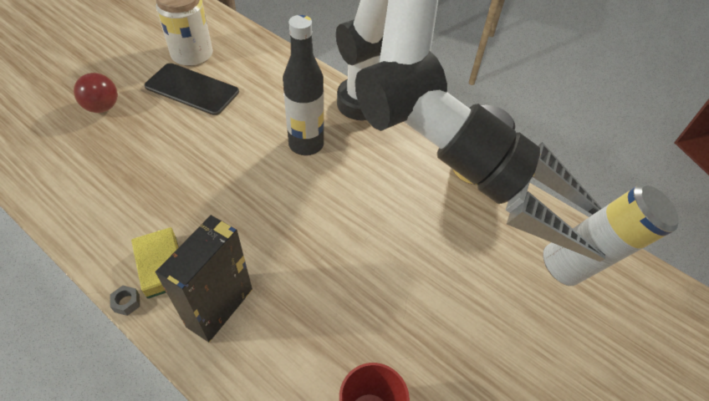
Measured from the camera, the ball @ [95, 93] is 828 mm away.
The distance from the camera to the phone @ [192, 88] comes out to 911 mm.
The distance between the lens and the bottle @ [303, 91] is 728 mm.
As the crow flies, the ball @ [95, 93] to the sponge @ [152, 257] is 328 mm.
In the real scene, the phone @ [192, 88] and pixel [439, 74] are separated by 559 mm, point to point.
